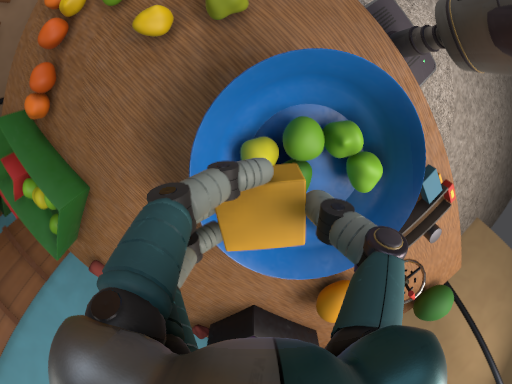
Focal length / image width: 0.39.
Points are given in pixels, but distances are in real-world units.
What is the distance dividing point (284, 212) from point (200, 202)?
0.311ft

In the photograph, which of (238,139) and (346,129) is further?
(238,139)

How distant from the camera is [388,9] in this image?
26.31 inches

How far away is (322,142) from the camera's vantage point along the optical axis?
48.3cm

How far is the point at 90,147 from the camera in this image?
575mm

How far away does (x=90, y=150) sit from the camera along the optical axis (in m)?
0.581

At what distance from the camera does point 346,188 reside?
0.641 meters

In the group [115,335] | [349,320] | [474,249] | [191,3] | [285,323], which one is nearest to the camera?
[115,335]

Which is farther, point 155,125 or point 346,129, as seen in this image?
point 155,125

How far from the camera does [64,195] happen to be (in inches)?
20.43

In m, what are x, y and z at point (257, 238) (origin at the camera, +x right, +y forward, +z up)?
(0.002, 0.208, -0.049)

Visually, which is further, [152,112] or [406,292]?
[406,292]

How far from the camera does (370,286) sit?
0.086m

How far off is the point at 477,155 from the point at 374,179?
250.5cm

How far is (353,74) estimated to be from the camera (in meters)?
0.383

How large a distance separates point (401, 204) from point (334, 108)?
364mm

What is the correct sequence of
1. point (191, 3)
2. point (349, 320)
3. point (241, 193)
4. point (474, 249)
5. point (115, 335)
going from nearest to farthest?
point (115, 335)
point (349, 320)
point (241, 193)
point (191, 3)
point (474, 249)

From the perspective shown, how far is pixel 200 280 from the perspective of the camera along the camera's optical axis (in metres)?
0.871

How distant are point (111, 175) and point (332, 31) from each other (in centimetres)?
90.0

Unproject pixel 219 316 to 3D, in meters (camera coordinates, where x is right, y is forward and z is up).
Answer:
(-0.220, 1.034, -0.750)

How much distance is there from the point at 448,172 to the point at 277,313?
116.0 centimetres

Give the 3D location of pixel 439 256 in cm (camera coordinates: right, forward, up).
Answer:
(118.1, 85.7, -41.5)

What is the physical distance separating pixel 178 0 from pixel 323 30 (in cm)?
44.4
